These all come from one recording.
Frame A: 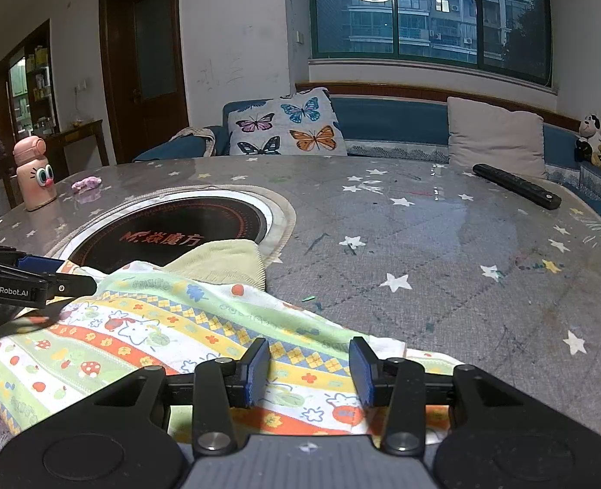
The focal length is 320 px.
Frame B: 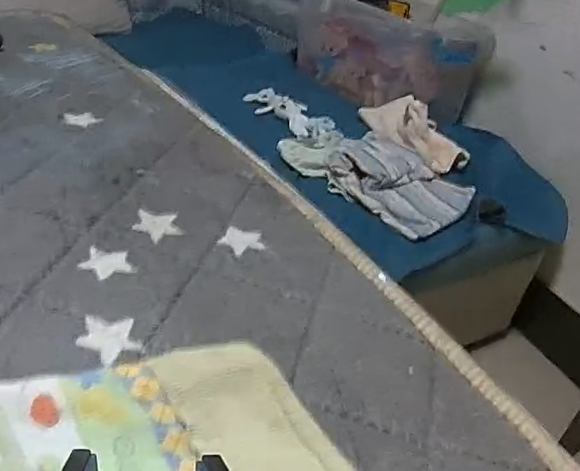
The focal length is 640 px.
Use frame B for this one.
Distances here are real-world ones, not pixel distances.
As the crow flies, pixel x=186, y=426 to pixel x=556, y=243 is 119.3 cm.
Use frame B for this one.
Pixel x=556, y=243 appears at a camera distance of 122.1 cm.
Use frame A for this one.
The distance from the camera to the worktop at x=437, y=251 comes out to 26.8 cm.
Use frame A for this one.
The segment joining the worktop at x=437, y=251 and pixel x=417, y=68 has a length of 235.0 cm.
